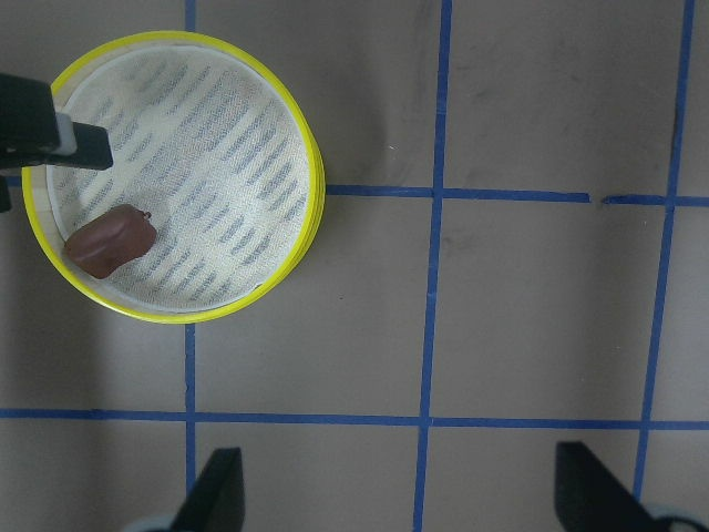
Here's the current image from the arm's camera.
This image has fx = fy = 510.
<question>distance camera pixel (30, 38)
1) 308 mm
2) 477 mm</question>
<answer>2</answer>
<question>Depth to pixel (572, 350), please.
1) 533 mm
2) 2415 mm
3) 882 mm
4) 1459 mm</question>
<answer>1</answer>
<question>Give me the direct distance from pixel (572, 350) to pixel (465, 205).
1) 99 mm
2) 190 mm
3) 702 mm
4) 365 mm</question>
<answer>2</answer>
